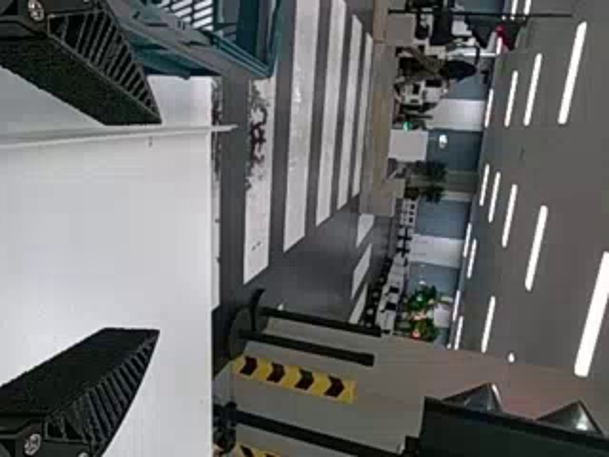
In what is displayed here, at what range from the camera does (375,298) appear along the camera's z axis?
9.74 m

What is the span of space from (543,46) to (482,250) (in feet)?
16.34

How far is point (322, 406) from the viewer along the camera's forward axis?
8.033ft

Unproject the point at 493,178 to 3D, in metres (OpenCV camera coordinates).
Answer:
(4.841, -1.292, 10.517)

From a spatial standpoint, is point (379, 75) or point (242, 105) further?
point (379, 75)

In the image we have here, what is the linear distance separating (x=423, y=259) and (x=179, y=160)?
44.515 ft

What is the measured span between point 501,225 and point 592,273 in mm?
4843

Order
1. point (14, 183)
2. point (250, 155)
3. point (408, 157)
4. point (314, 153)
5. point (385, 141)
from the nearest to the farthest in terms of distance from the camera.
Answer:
point (14, 183)
point (250, 155)
point (314, 153)
point (385, 141)
point (408, 157)

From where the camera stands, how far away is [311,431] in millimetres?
1693

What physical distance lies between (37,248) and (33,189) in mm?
53

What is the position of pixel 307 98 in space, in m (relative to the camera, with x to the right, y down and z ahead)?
(0.023, -1.072, 3.384)

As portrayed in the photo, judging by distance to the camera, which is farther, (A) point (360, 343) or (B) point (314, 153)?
(B) point (314, 153)

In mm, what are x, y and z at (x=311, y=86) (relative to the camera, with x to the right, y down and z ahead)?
(56, -1190, 3451)

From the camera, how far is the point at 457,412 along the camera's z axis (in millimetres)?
1625

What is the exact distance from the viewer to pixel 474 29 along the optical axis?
559.7cm

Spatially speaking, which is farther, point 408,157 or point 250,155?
point 408,157

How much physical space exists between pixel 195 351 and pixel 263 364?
2.08 meters

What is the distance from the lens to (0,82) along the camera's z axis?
1.065ft

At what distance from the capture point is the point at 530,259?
6.05 metres

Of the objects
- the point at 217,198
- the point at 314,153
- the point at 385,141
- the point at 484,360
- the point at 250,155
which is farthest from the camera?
the point at 385,141

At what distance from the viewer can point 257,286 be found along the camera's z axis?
2.93 metres

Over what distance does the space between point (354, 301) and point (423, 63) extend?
16.320 ft

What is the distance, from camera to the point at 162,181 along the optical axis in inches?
20.63
